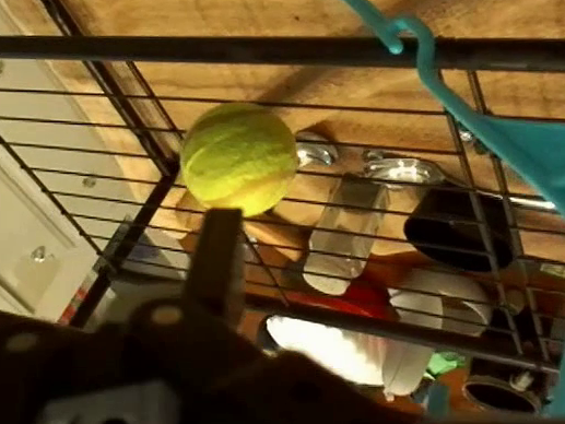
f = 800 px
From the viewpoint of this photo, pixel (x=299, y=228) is eighty-one centimetres away.
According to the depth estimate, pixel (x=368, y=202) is seventy-one centimetres from the camera.
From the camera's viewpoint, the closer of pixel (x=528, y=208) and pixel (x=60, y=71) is pixel (x=528, y=208).
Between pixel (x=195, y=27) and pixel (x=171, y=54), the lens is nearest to pixel (x=171, y=54).
